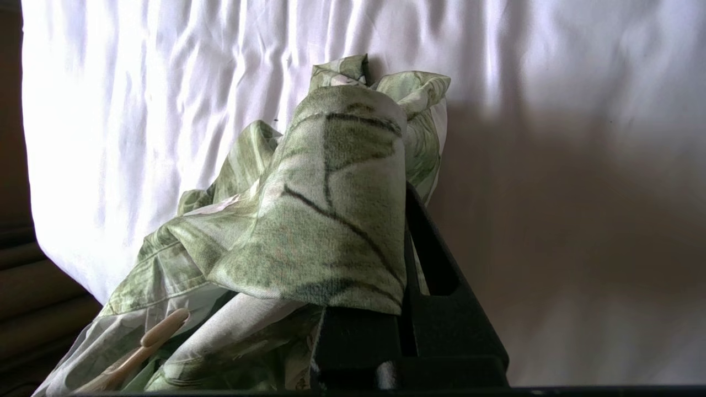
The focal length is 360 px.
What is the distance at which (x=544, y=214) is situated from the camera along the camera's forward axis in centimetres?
21.9

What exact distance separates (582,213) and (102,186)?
0.541 m

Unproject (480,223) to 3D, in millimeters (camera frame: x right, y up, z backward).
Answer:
(85, -16, -239)

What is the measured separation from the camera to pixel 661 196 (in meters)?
0.189

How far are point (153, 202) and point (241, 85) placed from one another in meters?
0.198

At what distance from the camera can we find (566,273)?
217 mm

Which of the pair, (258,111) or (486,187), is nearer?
(486,187)

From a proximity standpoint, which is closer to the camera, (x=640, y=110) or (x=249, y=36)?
(x=640, y=110)

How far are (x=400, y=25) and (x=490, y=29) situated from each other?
61mm

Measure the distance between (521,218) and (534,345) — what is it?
3.33 inches

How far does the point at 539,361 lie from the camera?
0.756 ft

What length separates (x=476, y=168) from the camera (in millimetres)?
236

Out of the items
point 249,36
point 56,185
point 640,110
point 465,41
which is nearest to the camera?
point 640,110

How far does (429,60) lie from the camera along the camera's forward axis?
0.241 m

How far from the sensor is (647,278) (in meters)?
0.197

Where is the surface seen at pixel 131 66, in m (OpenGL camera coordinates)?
(-0.257, 0.154, -0.408)

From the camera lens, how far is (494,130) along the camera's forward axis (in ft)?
0.748
